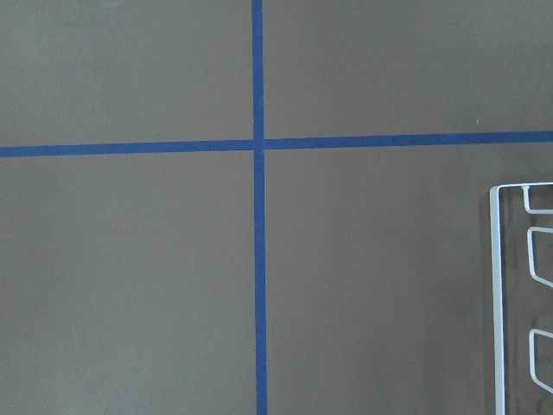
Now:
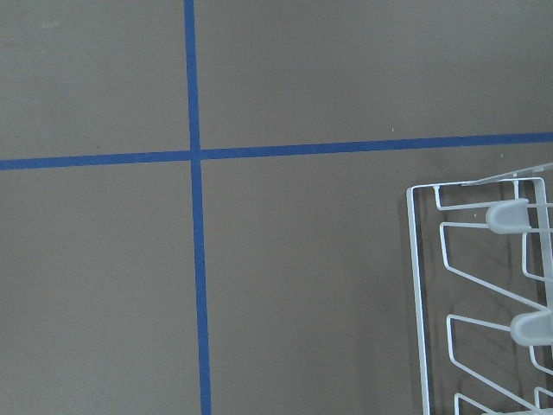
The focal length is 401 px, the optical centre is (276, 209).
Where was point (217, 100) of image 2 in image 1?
[283, 86]
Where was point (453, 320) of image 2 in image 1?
[537, 335]
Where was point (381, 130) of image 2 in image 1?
[464, 122]
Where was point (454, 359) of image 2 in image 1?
[536, 377]
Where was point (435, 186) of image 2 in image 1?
[524, 186]
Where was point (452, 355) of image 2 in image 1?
[533, 373]
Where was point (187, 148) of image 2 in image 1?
[251, 137]
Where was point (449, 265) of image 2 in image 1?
[536, 275]
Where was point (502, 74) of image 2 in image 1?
out of view
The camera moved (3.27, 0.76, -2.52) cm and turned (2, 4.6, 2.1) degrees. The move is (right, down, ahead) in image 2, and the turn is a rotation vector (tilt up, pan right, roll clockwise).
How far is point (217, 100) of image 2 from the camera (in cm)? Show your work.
In image 1: (283, 86)
Lens distortion: small
With the camera's turn undone = (283, 86) rotated by (-2, -4.6, -2.1) degrees = (247, 101)
Disparity in x = 247 − 217 = 30 px
Pixels from centre = 247 − 276 = -29 px
Depth = (focal length × move right − pixels from centre × move ahead) ÷ disparity = (401 × 3.27 − (-29) × (-2.52)) ÷ 30 = (1311.27 − 73.08) ÷ 30 = 1238.19 ÷ 30 = 41.3 cm
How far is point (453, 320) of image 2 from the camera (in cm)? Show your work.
In image 1: (537, 335)
Lens distortion: small
With the camera's turn undone = (537, 335) rotated by (-2, -4.6, -2.1) degrees = (500, 335)
Disparity in x = 500 − 453 = 47 px
Pixels from centre = 500 − 276 = 224 px
Depth = (focal length × move right − pixels from centre × move ahead) ÷ disparity = (401 × 3.27 − 224 × (-2.52)) ÷ 47 = (1311.27 − (-564.48)) ÷ 47 = 1875.75 ÷ 47 = 39.9 cm
